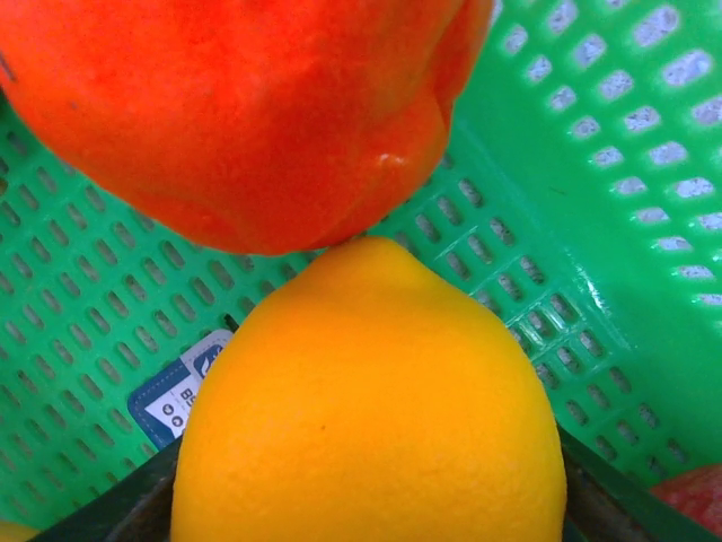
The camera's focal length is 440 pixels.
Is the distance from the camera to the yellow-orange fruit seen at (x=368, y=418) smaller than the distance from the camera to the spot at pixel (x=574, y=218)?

Yes.

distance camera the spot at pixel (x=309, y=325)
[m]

0.07 m.

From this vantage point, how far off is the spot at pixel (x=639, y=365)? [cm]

11 cm.

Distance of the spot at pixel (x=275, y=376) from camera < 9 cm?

Yes.

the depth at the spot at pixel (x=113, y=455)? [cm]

12 cm.

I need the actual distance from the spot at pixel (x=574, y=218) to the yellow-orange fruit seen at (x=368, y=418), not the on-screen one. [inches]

3 in.

